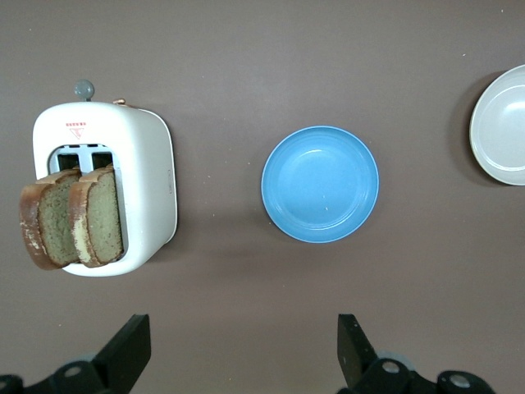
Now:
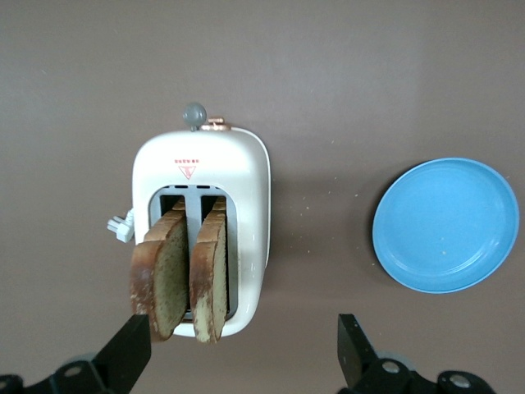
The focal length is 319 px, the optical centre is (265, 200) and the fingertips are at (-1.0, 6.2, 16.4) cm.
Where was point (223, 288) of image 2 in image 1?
[113, 228]
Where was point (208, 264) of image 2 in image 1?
[83, 195]
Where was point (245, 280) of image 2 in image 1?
[133, 222]
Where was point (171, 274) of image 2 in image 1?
[63, 215]
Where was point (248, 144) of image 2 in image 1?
[133, 111]
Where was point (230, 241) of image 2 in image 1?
[119, 190]
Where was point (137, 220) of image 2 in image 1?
[39, 175]
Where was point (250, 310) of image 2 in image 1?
[144, 250]
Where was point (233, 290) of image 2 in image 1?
[125, 232]
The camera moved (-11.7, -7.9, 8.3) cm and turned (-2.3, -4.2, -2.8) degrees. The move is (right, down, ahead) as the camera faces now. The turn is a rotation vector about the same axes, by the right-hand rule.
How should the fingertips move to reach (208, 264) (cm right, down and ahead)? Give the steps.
In image 1: (83, 195)
Lens distortion: small
With the camera's turn undone = (83, 195) rotated by (2.3, 4.2, 2.8) degrees = (113, 175)
Shift in x = 113 - 208 = -95 px
Pixels from centre = 113 - 265 = -152 px
Depth = (focal length * move right - pixels from centre * move ahead) / shift = (319 * (-11.7) - (-152) * 8.3) / (-95) = (-3732.3 - (-1261.6)) / (-95) = -2470.7 / (-95) = 26.0 cm
Right of the camera = (x - centre x) * depth / focal length = (208 - 265) * 26.0 / 319 = -4.6 cm
Down from the camera = (y - centre y) * depth / focal length = (264 - 200) * 26.0 / 319 = 5.2 cm
Offset = (right, down, depth) - fingertips = (-4.6, 5.2, 26.0) - (-1.0, 6.2, 16.4) = (-3.6, -1.0, 9.6) cm
Between the fingers? no
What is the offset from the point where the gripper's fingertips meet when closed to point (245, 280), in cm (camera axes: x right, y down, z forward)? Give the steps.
In image 1: (133, 222)
Lens distortion: small
With the camera's turn undone = (133, 222) rotated by (2.3, 4.2, 2.8) degrees = (159, 203)
Shift in x = 159 - 245 = -86 px
Pixels from centre = 159 - 265 = -106 px
Depth = (focal length * move right - pixels from centre * move ahead) / shift = (319 * (-11.7) - (-106) * 8.3) / (-86) = (-3732.3 - (-879.8)) / (-86) = -2852.5 / (-86) = 33.2 cm
Right of the camera = (x - centre x) * depth / focal length = (245 - 265) * 33.2 / 319 = -2.1 cm
Down from the camera = (y - centre y) * depth / focal length = (280 - 200) * 33.2 / 319 = 8.3 cm
Offset = (right, down, depth) - fingertips = (-2.1, 8.3, 33.2) - (-1.0, 6.2, 16.4) = (-1.1, 2.1, 16.8) cm
Between the fingers? no
